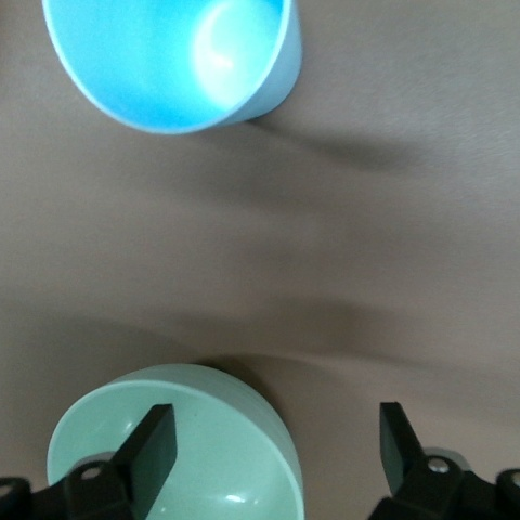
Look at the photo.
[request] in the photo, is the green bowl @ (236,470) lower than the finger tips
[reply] Yes
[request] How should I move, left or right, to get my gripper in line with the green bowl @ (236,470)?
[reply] Left
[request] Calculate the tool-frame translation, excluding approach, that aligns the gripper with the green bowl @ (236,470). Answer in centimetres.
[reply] 3.0 centimetres to the left and 7.4 centimetres down
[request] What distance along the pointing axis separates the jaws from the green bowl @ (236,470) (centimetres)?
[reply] 7.7 centimetres
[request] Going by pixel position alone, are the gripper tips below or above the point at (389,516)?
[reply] Above
